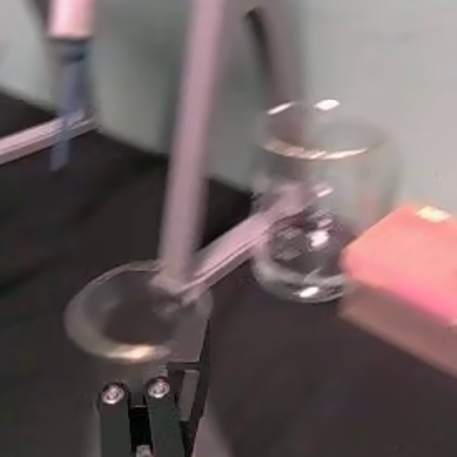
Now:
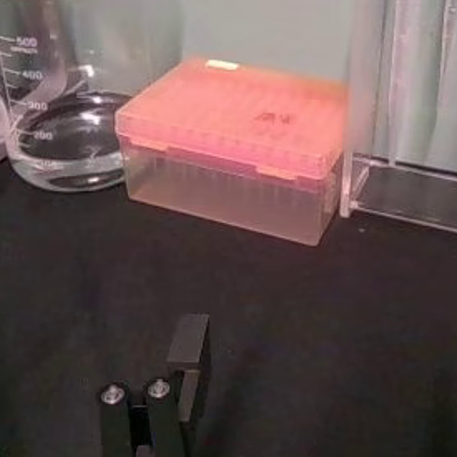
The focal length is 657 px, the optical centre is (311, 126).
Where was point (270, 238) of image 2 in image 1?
[453, 375]
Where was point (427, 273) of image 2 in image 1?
out of view
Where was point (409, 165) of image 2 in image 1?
out of view
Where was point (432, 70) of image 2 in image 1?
out of view
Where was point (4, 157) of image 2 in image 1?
[251, 257]
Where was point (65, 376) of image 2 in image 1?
[287, 454]
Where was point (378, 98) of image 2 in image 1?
out of view
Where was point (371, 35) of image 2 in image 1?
out of view
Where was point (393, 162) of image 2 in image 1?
out of view
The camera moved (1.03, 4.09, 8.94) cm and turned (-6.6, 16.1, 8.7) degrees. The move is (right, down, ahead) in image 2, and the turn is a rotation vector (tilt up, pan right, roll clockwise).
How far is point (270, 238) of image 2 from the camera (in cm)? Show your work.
In image 1: (453, 375)
Lens distortion: small
With the camera's turn undone = (453, 375) rotated by (6.6, -16.1, -8.7) degrees = (293, 277)
Disparity in y = 277 - 238 = 39 px
Pixels from centre = 277 - 126 = 151 px
Depth = (focal length * move down - pixels from centre * move ahead) / disparity = (657 * 4.09 - 151 * 8.94) / 39 = (2687.13 - 1349.94) / 39 = 1337.19 / 39 = 34.3 cm
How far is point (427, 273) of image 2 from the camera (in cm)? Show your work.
In image 1: out of view, so can't triangulate
Estimated depth: about 31.5 cm
